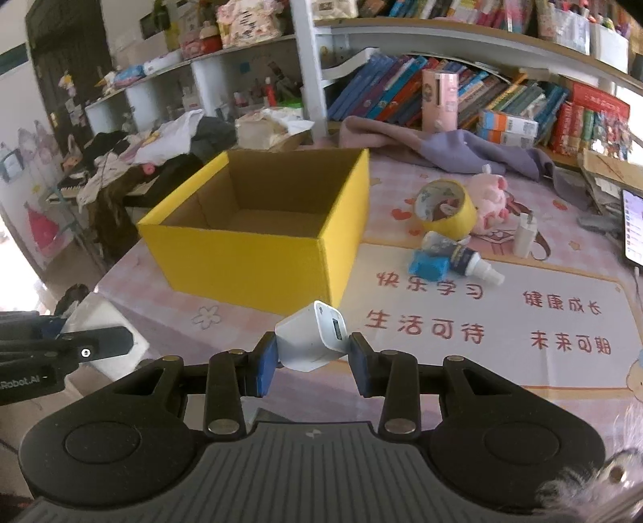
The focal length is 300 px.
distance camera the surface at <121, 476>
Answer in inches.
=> 1.4
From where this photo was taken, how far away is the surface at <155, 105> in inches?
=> 40.3
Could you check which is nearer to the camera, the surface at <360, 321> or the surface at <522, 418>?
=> surface at <522, 418>
